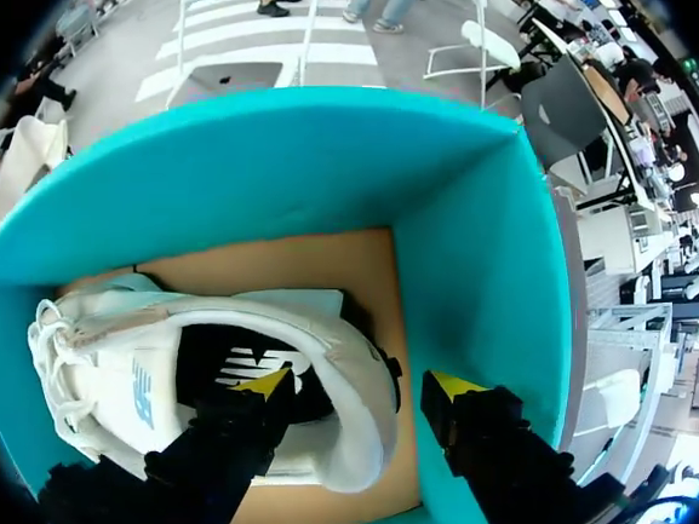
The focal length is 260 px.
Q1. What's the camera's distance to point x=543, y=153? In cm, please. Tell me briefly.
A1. It's roughly 70.4 cm from the lens.

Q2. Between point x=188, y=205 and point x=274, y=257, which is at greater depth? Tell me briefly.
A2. Point x=274, y=257 is more distant.

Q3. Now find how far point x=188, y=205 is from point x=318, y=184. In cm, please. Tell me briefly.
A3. roughly 5.5 cm

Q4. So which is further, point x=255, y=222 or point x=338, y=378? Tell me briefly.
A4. Point x=255, y=222.

